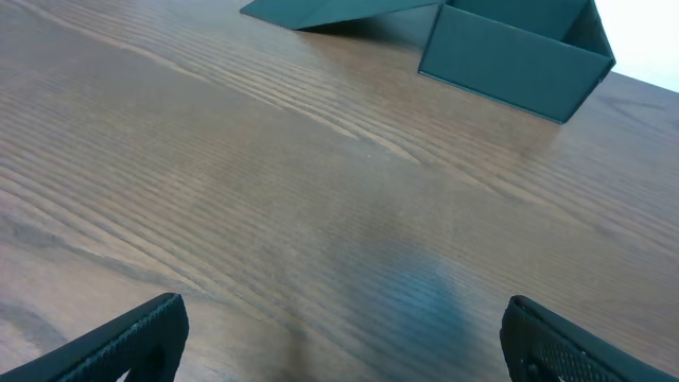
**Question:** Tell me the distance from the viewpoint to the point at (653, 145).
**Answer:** 39.7 centimeters.

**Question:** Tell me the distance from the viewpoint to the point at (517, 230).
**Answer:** 28.2 centimeters.

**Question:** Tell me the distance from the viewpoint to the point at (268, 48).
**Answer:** 39.9 centimeters.

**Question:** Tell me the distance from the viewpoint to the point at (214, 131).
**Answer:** 30.1 centimeters.

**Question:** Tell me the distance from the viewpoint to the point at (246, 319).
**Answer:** 20.6 centimeters.

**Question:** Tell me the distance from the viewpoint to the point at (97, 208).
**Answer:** 23.7 centimeters.

